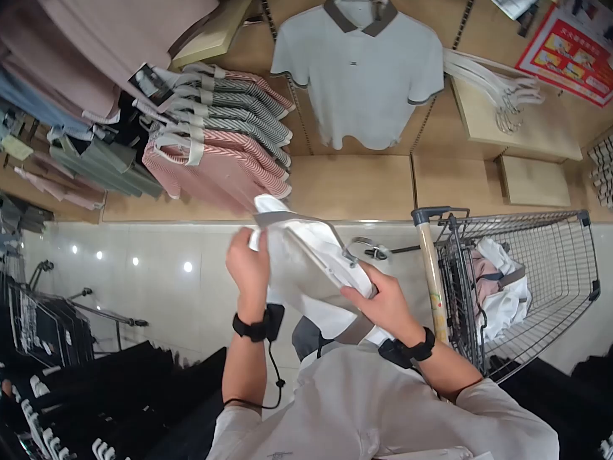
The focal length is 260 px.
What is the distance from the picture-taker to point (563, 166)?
3.427 feet

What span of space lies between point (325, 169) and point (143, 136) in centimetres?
98.5

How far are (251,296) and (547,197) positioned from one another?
5.720ft

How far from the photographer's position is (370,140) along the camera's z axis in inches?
42.54

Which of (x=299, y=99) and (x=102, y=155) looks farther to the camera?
(x=299, y=99)

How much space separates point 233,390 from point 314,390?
0.458ft

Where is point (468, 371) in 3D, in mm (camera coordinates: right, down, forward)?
(268, 246, 326)

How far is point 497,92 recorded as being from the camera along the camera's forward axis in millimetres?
558

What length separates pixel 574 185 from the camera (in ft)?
3.360

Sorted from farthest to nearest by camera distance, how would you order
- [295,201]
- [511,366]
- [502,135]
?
1. [295,201]
2. [502,135]
3. [511,366]

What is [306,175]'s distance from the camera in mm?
1444

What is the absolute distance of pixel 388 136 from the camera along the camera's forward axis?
102.0 cm

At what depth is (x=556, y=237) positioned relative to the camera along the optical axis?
0.732m

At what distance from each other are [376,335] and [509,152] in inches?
56.55

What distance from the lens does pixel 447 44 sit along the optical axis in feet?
1.878

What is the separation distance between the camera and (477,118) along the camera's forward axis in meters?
0.611

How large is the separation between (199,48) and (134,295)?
1.923 meters

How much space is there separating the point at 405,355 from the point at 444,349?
0.070 m

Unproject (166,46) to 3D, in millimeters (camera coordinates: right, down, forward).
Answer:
(-269, -330, 331)

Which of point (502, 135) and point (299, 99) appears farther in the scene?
point (299, 99)

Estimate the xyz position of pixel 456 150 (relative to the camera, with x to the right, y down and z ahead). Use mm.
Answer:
(866, -467, 1264)

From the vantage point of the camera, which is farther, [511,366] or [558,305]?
[558,305]

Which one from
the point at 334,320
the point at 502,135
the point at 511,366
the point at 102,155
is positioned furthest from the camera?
the point at 102,155
